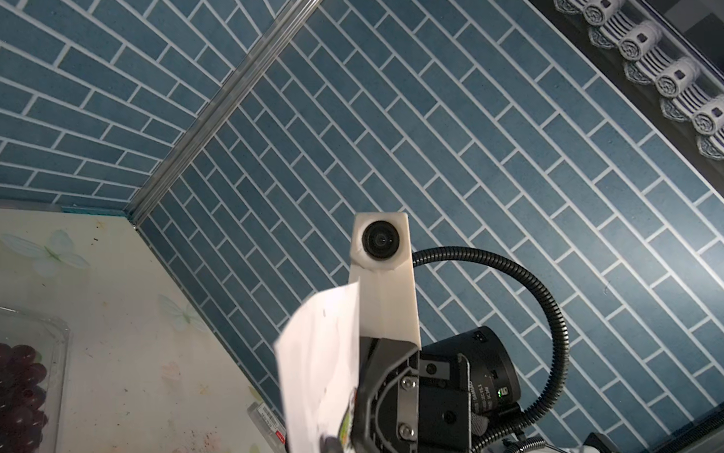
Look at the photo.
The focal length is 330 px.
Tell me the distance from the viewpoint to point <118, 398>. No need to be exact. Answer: ~392 millimeters.
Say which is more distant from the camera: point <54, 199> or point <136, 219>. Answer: Point <136, 219>.
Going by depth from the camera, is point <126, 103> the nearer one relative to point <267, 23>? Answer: Yes.
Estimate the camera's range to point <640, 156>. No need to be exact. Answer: ~646 millimeters.
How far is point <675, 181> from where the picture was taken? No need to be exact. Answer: ~640 millimeters.
